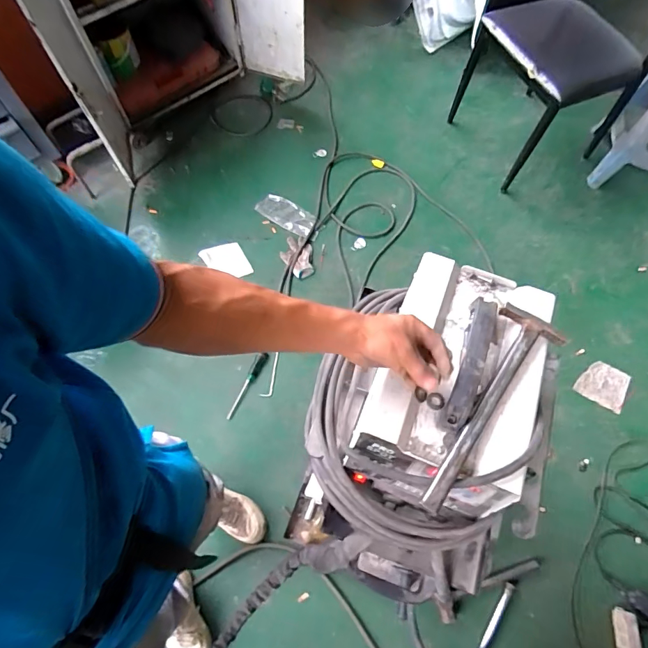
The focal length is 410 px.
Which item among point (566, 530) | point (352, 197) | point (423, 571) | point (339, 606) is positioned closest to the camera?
point (423, 571)

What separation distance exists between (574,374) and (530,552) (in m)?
0.620

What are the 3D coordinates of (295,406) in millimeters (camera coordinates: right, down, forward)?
(-95, 277, 1376)

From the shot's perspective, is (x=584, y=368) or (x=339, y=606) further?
(x=584, y=368)

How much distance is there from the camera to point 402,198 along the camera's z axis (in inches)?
67.53

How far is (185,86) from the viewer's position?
187.4 centimetres

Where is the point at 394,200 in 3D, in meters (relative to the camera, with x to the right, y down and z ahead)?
(0.292, -0.512, 1.722)

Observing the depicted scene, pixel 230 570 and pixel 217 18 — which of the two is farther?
pixel 217 18

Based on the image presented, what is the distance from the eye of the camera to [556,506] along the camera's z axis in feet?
4.184

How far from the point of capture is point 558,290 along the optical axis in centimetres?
155.0

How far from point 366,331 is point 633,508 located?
4.365 ft

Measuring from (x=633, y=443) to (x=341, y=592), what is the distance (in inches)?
41.57

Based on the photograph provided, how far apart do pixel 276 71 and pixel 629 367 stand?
1879 mm

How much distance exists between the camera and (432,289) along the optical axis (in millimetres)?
691

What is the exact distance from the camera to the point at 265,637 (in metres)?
1.105

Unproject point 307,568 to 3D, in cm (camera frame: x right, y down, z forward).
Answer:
(-4.7, 69.8, 116.5)

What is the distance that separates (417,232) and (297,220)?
0.483m

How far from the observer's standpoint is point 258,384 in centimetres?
138.3

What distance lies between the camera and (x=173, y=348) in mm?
436

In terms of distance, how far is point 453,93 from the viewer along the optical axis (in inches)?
72.74

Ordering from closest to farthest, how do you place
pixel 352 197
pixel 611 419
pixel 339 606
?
pixel 339 606, pixel 611 419, pixel 352 197

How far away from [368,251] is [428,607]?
3.911 feet

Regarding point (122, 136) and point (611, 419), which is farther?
point (122, 136)
